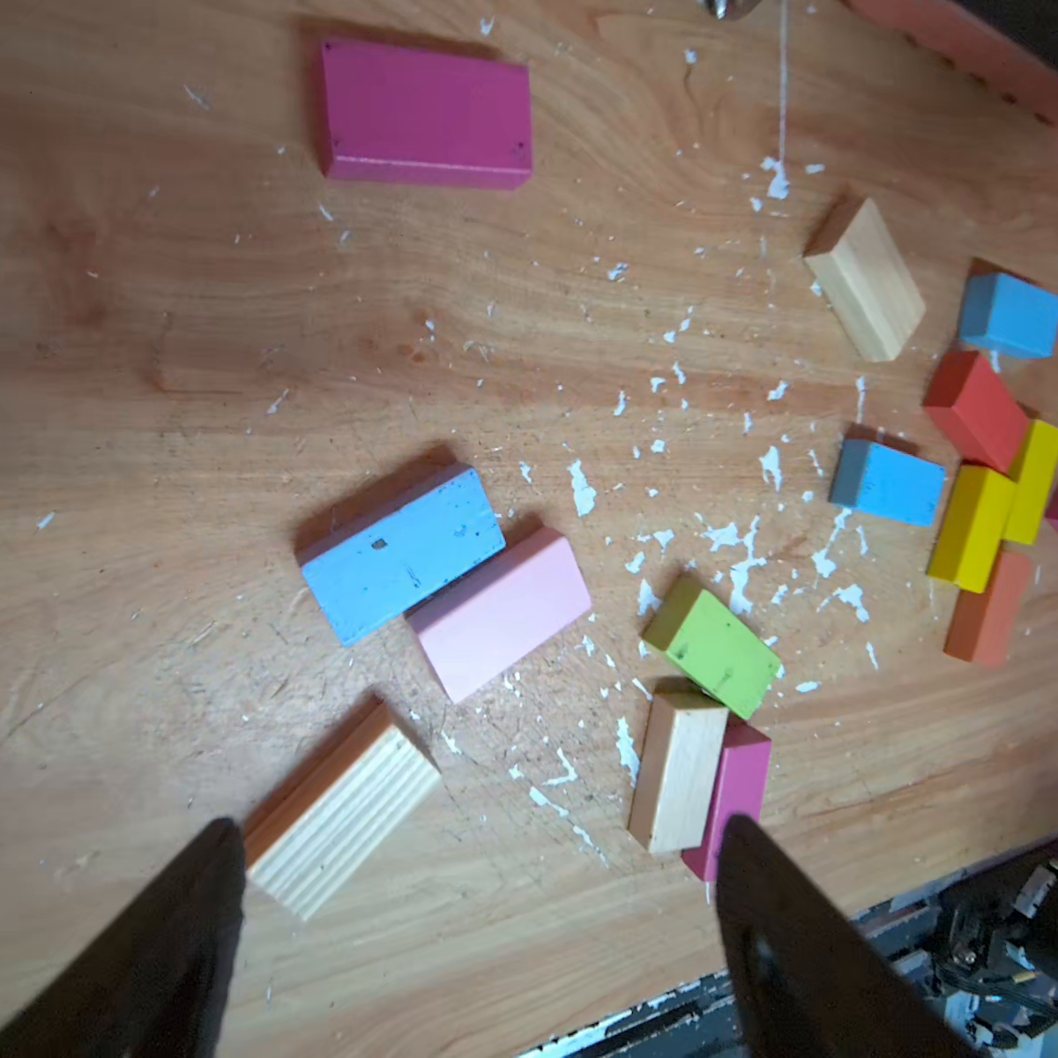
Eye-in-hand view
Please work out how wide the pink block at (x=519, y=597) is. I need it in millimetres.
That'd be about 33 mm.
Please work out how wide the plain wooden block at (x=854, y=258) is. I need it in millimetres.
That'd be about 35 mm.
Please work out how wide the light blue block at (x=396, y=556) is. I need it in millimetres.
That'd be about 29 mm.
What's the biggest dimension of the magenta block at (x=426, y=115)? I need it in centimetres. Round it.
Around 6 cm, longest side.
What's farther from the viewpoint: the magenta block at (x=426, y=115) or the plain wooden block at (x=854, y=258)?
The plain wooden block, I'd say.
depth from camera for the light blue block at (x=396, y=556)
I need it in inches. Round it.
Roughly 7 in.
